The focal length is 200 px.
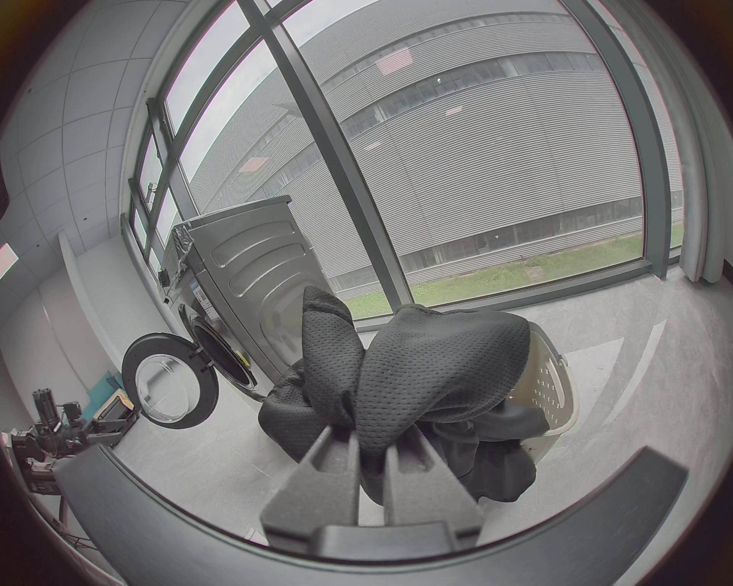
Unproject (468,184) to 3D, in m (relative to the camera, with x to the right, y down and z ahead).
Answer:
(0.439, -0.470, 0.739)

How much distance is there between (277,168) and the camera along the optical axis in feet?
3.114

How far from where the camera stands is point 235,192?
1131 millimetres

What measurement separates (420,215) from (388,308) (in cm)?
56.4

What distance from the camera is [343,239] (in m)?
1.045

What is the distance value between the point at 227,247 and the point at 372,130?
79.2 cm

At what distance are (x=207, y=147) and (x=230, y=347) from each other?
155.0 centimetres

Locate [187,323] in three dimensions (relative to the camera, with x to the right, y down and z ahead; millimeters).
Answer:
(-711, 124, 611)

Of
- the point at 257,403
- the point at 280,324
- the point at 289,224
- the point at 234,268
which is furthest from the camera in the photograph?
the point at 257,403

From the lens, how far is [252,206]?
0.498 metres

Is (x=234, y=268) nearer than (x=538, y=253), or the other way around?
(x=234, y=268)

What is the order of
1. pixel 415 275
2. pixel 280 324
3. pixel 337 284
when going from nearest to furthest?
pixel 280 324 → pixel 415 275 → pixel 337 284

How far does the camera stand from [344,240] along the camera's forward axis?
3.432ft

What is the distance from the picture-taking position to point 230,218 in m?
0.434

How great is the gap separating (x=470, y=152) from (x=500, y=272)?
0.582m

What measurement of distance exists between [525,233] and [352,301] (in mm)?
1025

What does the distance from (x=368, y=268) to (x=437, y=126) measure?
767mm

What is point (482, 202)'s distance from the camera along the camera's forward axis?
0.756 m

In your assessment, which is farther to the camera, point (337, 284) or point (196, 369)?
point (337, 284)

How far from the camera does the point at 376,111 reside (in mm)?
692

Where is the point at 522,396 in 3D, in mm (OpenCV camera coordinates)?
(400, 271, 394)

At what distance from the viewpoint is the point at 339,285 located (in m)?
1.222

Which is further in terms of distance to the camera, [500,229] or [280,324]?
[500,229]
